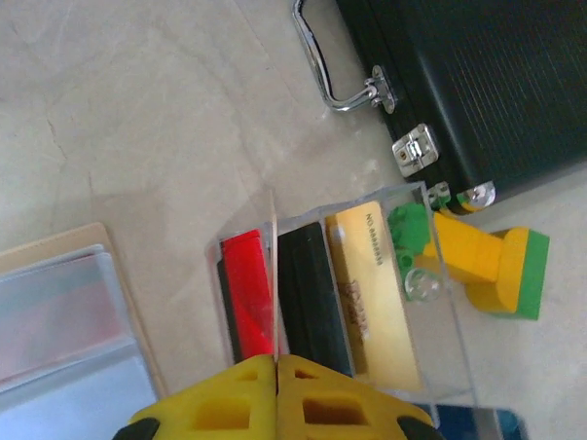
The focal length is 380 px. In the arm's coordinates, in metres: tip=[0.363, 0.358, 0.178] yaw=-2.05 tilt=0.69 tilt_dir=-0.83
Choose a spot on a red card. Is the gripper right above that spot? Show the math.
Red card: at (250, 303)
Spot straight below the gripper: (207, 335)
Offset right in the image ≈ 0.020 m
Offset up in the image ≈ 0.020 m
Image right, in the arm's axes = (cos(yaw), sin(yaw)) = (cos(-2.05), sin(-2.05)) = (-0.461, -0.887)
Image up, in the arm's axes = (-sin(yaw), cos(yaw)) = (0.887, -0.461)
Move = offset right * image right + offset up * image up = 0.020 * (-0.461, -0.887) + 0.020 * (0.887, -0.461) = (0.009, -0.027) m
New position = tip + move = (0.363, 0.358) + (0.009, -0.027) = (0.372, 0.331) m
Length of the move = sqrt(0.009^2 + (-0.027)^2) = 0.028 m
Lined up (within 0.02 m)? 0.028 >= 0.02, so no
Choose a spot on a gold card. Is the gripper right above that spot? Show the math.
Gold card: at (372, 292)
Spot straight below the gripper: (207, 335)
Offset right in the image ≈ 0.069 m
Offset up in the image ≈ 0.024 m
Image right, in the arm's axes = (cos(yaw), sin(yaw)) = (cos(-2.05), sin(-2.05)) = (-0.461, -0.887)
Image up, in the arm's axes = (-sin(yaw), cos(yaw)) = (0.887, -0.461)
Move = offset right * image right + offset up * image up = 0.069 * (-0.461, -0.887) + 0.024 * (0.887, -0.461) = (-0.011, -0.072) m
New position = tip + move = (0.363, 0.358) + (-0.011, -0.072) = (0.352, 0.286) m
Length of the move = sqrt((-0.011)^2 + (-0.072)^2) = 0.073 m
Lined up (within 0.02 m)? 0.073 >= 0.02, so no
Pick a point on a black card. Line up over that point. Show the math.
Black card: at (311, 303)
Spot straight below the gripper: (207, 335)
Offset right in the image ≈ 0.048 m
Offset up in the image ≈ 0.020 m
Image right, in the arm's axes = (cos(yaw), sin(yaw)) = (cos(-2.05), sin(-2.05)) = (-0.461, -0.887)
Image up, in the arm's axes = (-sin(yaw), cos(yaw)) = (0.887, -0.461)
Move = offset right * image right + offset up * image up = 0.048 * (-0.461, -0.887) + 0.020 * (0.887, -0.461) = (-0.004, -0.052) m
New position = tip + move = (0.363, 0.358) + (-0.004, -0.052) = (0.359, 0.306) m
Length of the move = sqrt((-0.004)^2 + (-0.052)^2) = 0.052 m
Lined up before moving (within 0.02 m)? 0.052 >= 0.02, so no
